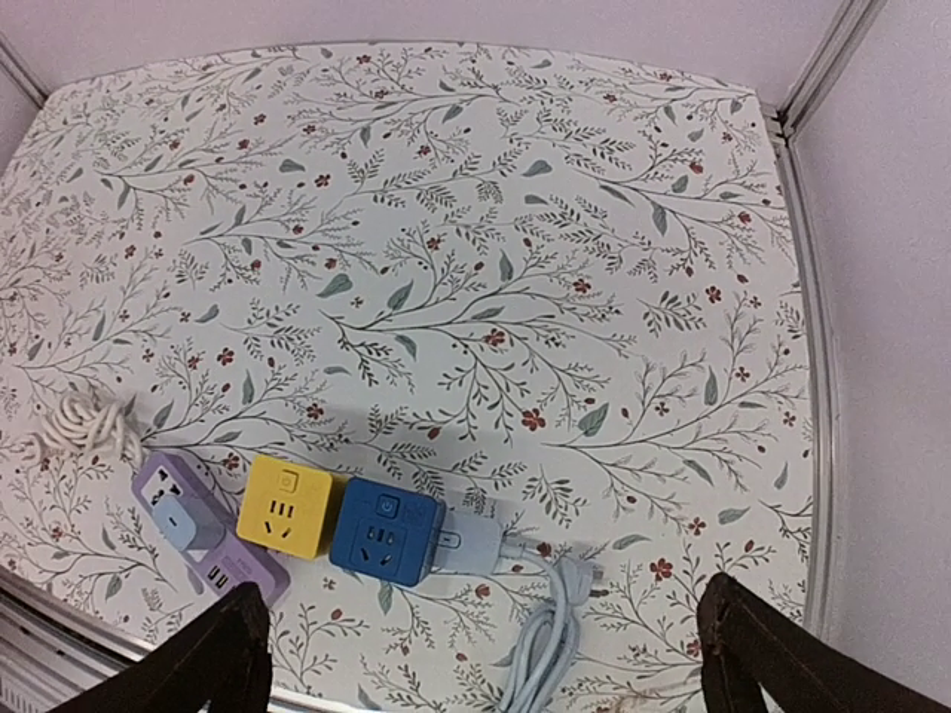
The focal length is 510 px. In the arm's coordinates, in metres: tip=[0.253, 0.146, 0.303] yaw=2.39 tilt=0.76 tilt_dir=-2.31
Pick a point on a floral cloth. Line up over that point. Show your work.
Floral cloth: pixel (486, 278)
Where the gripper would land: (488, 547)
Error right in the image ≈ 0.003 m
Error up in the image ≈ 0.225 m
Image right, in the arm's axes = (cos(yaw), sin(yaw)) = (cos(2.39), sin(2.39)) = (-0.731, 0.683)
Image up, in the arm's axes = (-sin(yaw), cos(yaw)) = (-0.683, -0.731)
Move = error right * image right + error up * image up = 0.003 * (-0.731, 0.683) + 0.225 * (-0.683, -0.731) = (-0.156, -0.162) m
Target = tip + move = (0.253, 0.146) + (-0.156, -0.162) = (0.097, -0.016) m
Length of the move = sqrt((-0.156)^2 + (-0.162)^2) = 0.225 m
Lined up before the move (within 0.02 m)? 0.225 >= 0.02, so no
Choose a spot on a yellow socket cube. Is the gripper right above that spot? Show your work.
Yellow socket cube: pixel (291, 501)
Where the gripper would land: (488, 547)
Error right in the image ≈ -0.125 m
Error up in the image ≈ 0.030 m
Image right, in the arm's axes = (cos(yaw), sin(yaw)) = (cos(2.39), sin(2.39)) = (-0.731, 0.683)
Image up, in the arm's axes = (-sin(yaw), cos(yaw)) = (-0.683, -0.731)
Move = error right * image right + error up * image up = -0.125 * (-0.731, 0.683) + 0.030 * (-0.683, -0.731) = (0.071, -0.107) m
Target = tip + move = (0.253, 0.146) + (0.071, -0.107) = (0.324, 0.039) m
Length of the move = sqrt(0.071^2 + (-0.107)^2) = 0.128 m
Lined up (within 0.02 m)? 0.128 >= 0.02, so no
